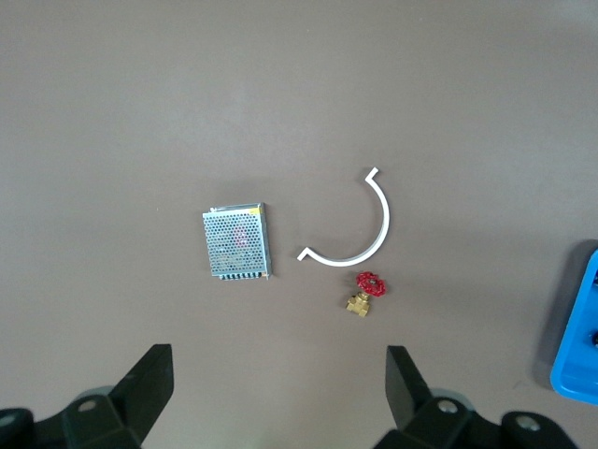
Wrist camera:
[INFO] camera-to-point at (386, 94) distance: 57.9 cm.
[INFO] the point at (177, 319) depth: 68.2 cm.
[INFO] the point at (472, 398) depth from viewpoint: 63.2 cm.
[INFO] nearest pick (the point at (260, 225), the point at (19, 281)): The point at (260, 225).
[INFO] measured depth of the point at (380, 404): 65.6 cm.
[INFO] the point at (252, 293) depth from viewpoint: 65.6 cm.
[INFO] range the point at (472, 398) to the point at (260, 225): 47.9 cm.
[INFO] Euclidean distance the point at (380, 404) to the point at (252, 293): 30.9 cm.
